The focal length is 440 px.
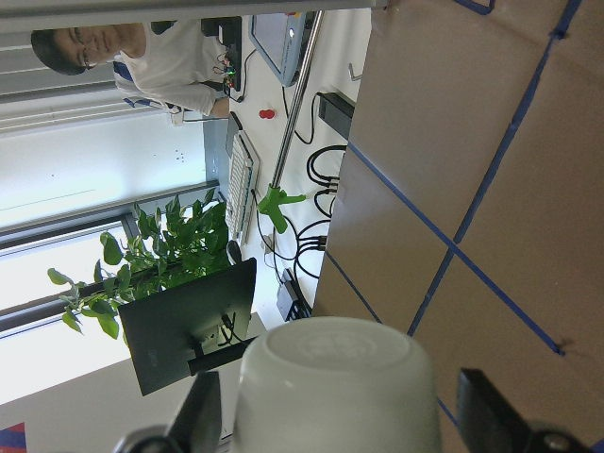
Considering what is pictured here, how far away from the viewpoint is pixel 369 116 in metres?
0.611

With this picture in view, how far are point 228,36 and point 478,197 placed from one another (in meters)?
0.858

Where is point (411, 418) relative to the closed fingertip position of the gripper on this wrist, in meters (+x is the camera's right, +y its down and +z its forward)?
(0.016, -0.008, -0.046)

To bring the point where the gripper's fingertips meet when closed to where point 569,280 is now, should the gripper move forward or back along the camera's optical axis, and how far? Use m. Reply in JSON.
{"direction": "forward", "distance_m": 0.250}

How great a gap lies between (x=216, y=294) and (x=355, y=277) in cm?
41.1

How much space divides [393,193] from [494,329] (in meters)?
0.217

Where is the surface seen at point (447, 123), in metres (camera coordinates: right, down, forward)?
(0.161, -0.116, 0.492)

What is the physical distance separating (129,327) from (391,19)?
80.2 centimetres

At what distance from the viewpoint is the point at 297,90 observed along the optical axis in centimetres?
79.2

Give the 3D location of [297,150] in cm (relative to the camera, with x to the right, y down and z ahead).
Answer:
(-1.4, -16.9, 97.8)

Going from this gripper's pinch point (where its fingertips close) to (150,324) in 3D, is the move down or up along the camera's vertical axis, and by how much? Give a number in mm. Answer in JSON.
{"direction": "down", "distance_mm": 161}

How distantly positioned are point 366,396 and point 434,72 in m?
0.454

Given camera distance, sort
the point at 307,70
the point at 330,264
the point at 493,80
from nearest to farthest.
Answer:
the point at 493,80, the point at 307,70, the point at 330,264

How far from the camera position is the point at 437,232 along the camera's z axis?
1.817 feet

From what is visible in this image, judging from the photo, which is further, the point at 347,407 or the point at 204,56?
the point at 204,56

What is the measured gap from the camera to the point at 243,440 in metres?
0.125

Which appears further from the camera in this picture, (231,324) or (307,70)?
(231,324)

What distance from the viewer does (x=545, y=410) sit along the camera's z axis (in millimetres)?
476

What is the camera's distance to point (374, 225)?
2.206 feet

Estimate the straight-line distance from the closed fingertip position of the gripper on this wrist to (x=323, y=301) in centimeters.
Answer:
75.9

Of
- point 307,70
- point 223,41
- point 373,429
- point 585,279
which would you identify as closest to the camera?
point 373,429

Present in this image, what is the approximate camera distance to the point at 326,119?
0.802 metres

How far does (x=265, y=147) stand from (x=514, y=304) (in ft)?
2.640

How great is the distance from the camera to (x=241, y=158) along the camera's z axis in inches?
49.67

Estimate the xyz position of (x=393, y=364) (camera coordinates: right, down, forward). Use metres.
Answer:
(0.024, 0.037, 0.119)

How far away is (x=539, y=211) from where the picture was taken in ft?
1.377

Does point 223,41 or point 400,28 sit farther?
point 223,41
